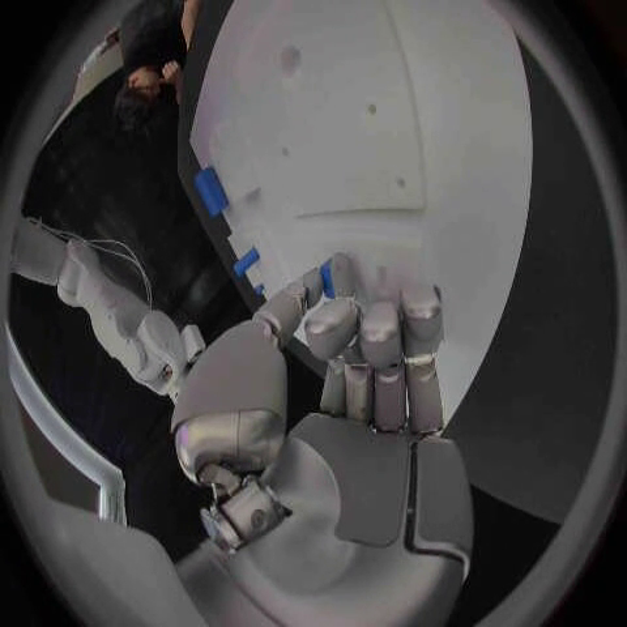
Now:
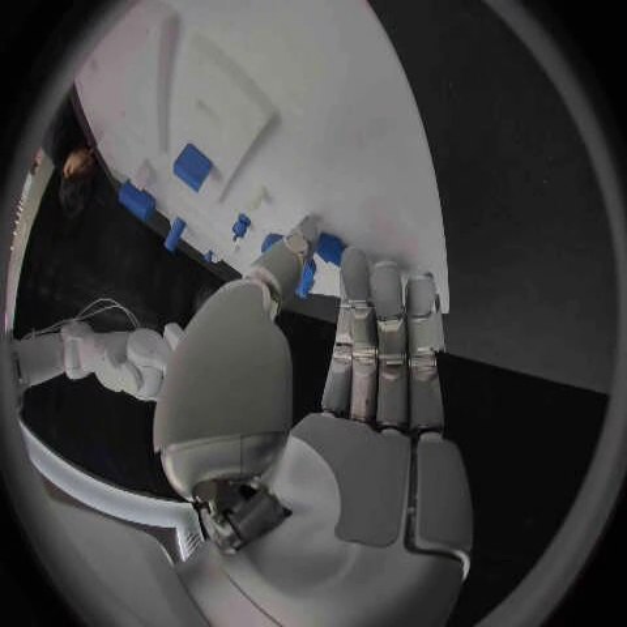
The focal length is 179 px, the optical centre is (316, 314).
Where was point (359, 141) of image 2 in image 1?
[451, 356]
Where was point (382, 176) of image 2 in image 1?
[449, 372]
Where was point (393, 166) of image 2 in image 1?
[458, 373]
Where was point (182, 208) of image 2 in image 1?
[266, 247]
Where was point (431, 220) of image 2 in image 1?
[459, 397]
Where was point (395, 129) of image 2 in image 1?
[470, 365]
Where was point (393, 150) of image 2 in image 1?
[463, 369]
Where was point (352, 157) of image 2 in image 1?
[441, 357]
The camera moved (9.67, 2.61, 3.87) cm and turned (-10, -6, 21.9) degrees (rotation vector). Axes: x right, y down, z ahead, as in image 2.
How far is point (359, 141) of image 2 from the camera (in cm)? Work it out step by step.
Same point in image 1: (451, 356)
Lens distortion: too large to triangulate
Estimated depth ≈ 6.5 cm
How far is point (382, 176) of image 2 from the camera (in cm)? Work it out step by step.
Same point in image 1: (449, 372)
Lens distortion: too large to triangulate
Estimated depth ≈ 7.6 cm
